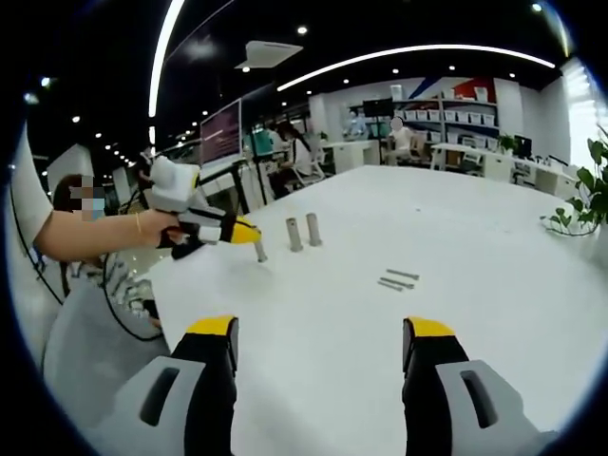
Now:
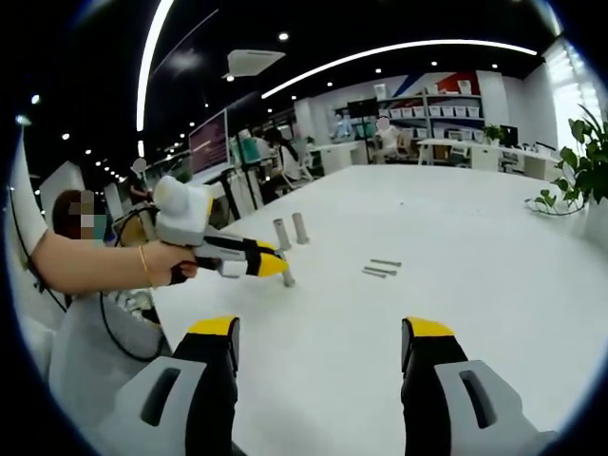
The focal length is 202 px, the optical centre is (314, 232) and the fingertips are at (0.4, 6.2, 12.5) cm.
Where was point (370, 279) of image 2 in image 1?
[385, 291]
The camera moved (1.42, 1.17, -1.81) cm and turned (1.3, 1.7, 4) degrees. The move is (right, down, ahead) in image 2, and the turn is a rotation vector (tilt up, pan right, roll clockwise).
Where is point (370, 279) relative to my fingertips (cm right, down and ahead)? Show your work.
Match in image 1: (385, 291)
Lens distortion: too large to triangulate
Depth: about 28.3 cm
Right of the camera: about 8.2 cm
Down from the camera: about 7.0 cm
Offset = (right, down, depth) - fingertips = (8.2, 7.0, 28.3) - (0.4, 6.2, 12.5) = (7.8, 0.8, 15.8) cm
Would the fingertips close on that exact spot? no
